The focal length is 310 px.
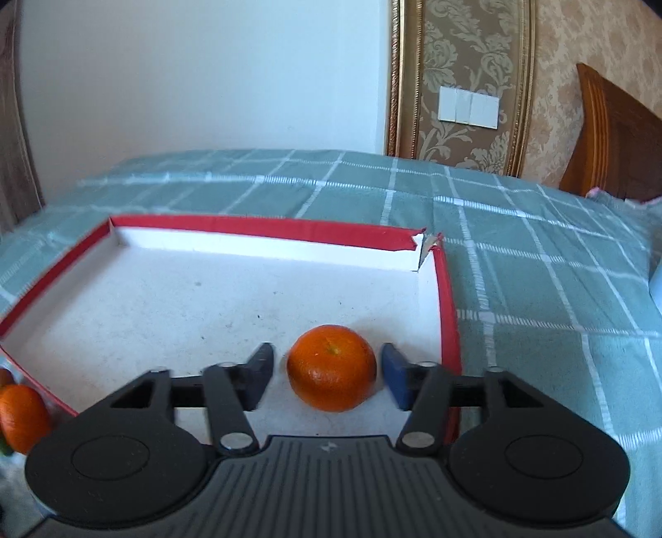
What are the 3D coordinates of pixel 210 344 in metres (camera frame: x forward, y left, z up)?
(0.181, 0.074, -0.043)

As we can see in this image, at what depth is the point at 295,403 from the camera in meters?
0.152

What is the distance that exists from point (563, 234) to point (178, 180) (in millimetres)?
559

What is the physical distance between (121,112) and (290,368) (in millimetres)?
947

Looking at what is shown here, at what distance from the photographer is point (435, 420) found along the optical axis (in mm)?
63

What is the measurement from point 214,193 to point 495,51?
29.31 inches

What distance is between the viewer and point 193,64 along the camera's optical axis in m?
0.618

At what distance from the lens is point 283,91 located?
2.245ft

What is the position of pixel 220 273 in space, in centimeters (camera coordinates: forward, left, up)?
(23.6, 8.6, 0.2)

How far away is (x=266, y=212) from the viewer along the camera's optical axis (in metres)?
0.333

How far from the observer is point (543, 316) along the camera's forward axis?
0.654 ft

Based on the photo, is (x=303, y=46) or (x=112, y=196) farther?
(x=303, y=46)

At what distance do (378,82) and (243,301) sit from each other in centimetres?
71.2

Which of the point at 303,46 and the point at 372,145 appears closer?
the point at 303,46

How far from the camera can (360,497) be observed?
4.1 centimetres

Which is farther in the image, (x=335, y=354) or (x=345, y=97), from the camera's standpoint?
(x=345, y=97)

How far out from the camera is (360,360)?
13.8 centimetres
